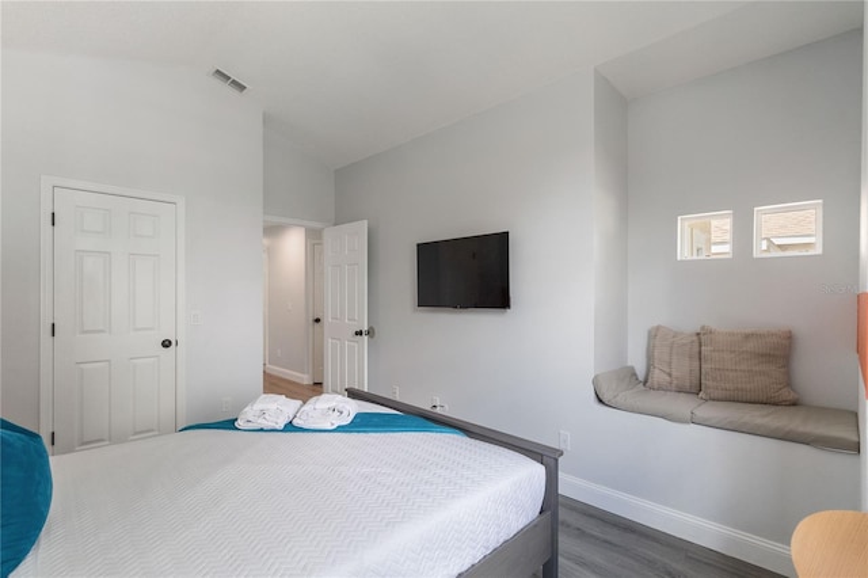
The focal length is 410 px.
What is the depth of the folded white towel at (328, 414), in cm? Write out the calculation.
Endpoints: (296, 412), (357, 411)
Physical span ≈ 30.9 cm
Span in the image = √((357 − 296)² + (412 − 411)²) = 61 px
Depth = focal length × physical span ÷ span in the image = 410 × 30.9 ÷ 61 = 207.7 cm
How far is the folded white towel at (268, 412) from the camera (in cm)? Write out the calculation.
Endpoints: (235, 426), (302, 403)
Physical span ≈ 35.6 cm
Span in the image = √((302 − 235)² + (426 − 403)²) = 71 px
Depth = focal length × physical span ÷ span in the image = 410 × 35.6 ÷ 71 = 205.6 cm
